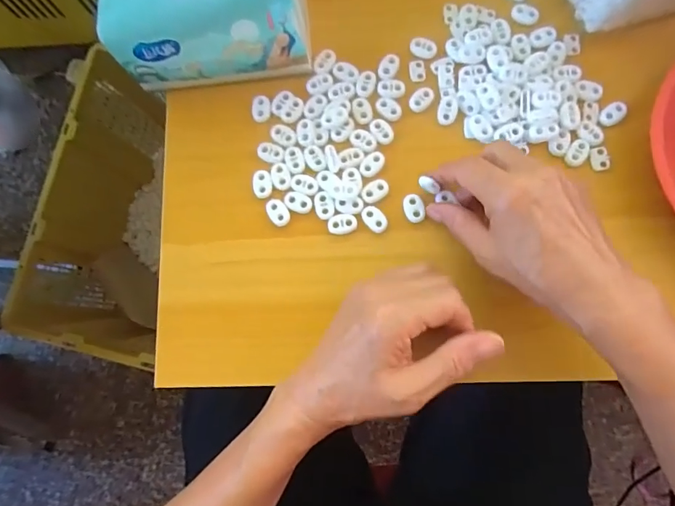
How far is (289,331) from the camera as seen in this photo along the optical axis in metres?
0.355

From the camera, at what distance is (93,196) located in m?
0.737

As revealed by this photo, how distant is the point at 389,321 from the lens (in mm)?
257

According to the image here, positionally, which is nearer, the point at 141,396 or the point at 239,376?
the point at 239,376

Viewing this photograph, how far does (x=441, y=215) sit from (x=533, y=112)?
11.2 centimetres

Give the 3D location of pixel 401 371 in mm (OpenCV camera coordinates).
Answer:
(38, 70, 257)

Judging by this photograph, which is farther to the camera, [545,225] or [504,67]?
[504,67]

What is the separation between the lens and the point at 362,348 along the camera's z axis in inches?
10.39

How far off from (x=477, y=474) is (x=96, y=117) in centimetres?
74.7

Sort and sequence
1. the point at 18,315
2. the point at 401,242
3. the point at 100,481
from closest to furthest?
the point at 401,242 < the point at 18,315 < the point at 100,481

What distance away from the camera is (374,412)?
26.1 centimetres

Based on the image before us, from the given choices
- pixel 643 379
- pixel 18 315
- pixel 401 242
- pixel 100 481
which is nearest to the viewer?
pixel 643 379

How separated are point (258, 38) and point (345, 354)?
0.776 ft

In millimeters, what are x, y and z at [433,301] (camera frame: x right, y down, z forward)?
(59, 30, 266)

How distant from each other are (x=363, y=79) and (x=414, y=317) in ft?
0.678

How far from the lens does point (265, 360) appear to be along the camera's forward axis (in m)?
0.354

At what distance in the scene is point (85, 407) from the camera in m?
0.865

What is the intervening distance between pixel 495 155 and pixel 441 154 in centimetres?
5.3

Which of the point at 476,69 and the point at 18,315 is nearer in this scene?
the point at 476,69

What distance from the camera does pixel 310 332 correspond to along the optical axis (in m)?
0.354

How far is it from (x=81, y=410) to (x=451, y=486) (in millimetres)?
782

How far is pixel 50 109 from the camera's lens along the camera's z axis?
934mm

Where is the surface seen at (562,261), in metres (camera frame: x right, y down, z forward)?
(0.131, 0.005, 0.254)
